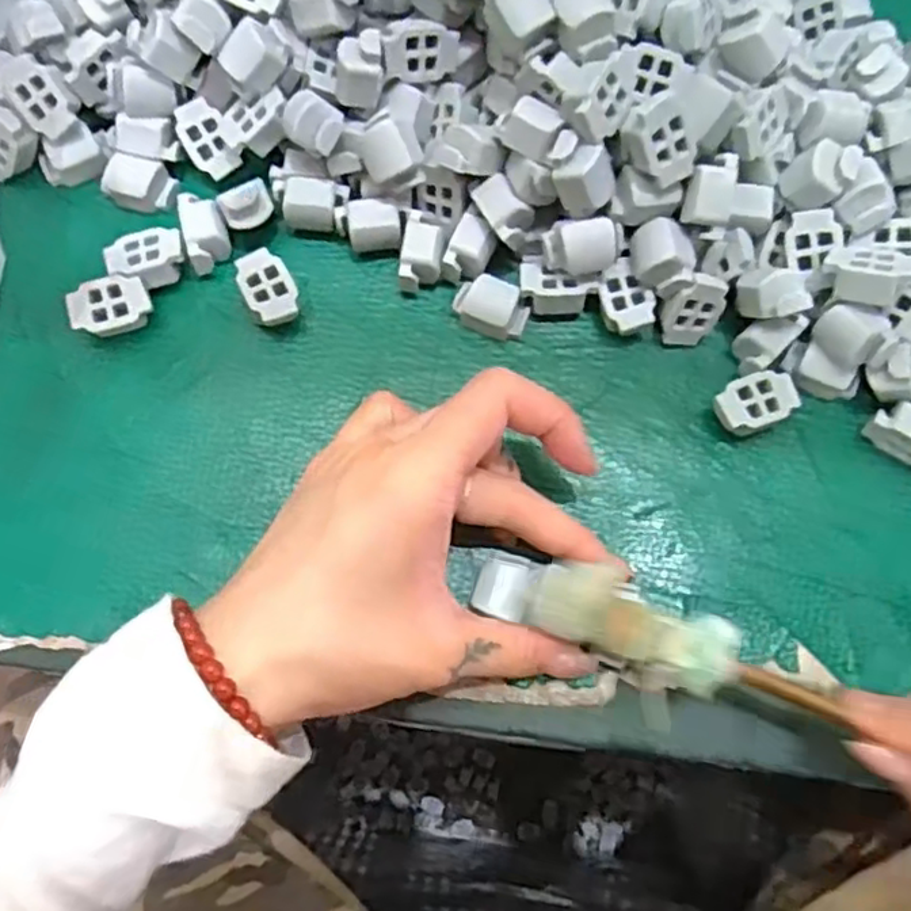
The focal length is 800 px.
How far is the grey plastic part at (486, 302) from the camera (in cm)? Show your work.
Edge pixels: (456, 293), (527, 321)
True span ≈ 2.7 cm
Apparent span = √((527 - 456)² + (321 - 293)²) = 76 px
Distance = focal length × true span / apparent span = 800 × 2.7 / 76 = 28.4 cm
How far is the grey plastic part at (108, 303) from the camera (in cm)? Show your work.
Edge pixels: (65, 306), (153, 306)
True span ≈ 3.1 cm
Apparent span = 153 - 65 = 88 px
Distance = focal length × true span / apparent span = 800 × 3.1 / 88 = 28.2 cm
